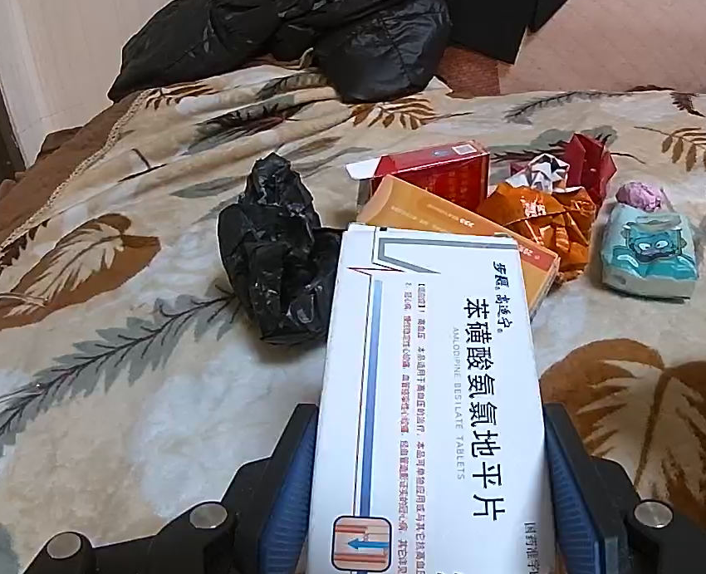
**Question:** I'd like to know how much farther the surface at (218,73) is than the surface at (438,444) from where the camera is. A rough figure will do. Spell it out.
**Answer:** Twenty-one inches.

**Question:** In three-dimensional space, how far apart are the surface at (644,59) and the surface at (36,290)? A rough figure will do. Spell it out.
**Answer:** Thirty inches.

**Question:** Using depth, how far is the surface at (438,444) from the surface at (673,470)? A rough figure will do. Spell it out.
**Answer:** Five inches.

**Question:** The surface at (651,390): more than 6 inches from the lens or not? Yes or no?
**Answer:** Yes.

**Question:** What is the distance between the camera and the surface at (644,59)? A rough figure will do. Spell it out.
**Answer:** Twenty-three inches.

**Question:** Which one is less deep in the scene, the surface at (274,419) or the surface at (673,470)?
**Answer:** The surface at (673,470).

**Question:** Tell me if the surface at (36,290) is beyond 10 inches from the camera. Yes or no?
**Answer:** Yes.

**Question:** What is the true 3D distance from the surface at (651,390) to the surface at (274,419)? A rough figure will do. Spell it out.
**Answer:** Seven inches.

